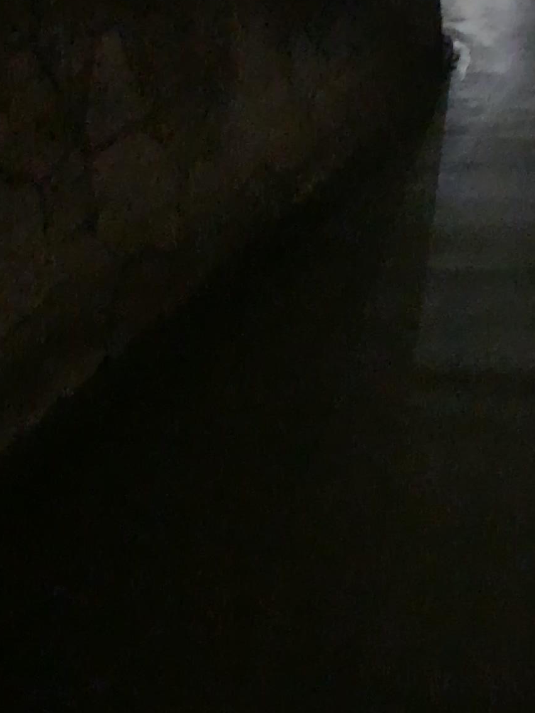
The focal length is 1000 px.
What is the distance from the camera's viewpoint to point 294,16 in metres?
4.84

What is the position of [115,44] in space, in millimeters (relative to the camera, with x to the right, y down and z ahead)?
(-527, -1080, 3425)

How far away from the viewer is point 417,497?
8.46 ft

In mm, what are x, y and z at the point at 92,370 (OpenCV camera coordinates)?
(-602, 46, 3448)

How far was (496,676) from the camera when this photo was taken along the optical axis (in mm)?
1994

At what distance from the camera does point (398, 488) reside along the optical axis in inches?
103

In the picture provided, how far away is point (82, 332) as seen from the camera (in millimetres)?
3374

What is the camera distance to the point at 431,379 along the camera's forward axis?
10.4 ft

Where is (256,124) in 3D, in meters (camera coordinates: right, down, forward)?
(-0.05, -1.06, 4.56)

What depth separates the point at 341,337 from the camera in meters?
3.52

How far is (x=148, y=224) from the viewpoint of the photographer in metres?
3.71

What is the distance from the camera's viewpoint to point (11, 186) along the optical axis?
2.99 metres
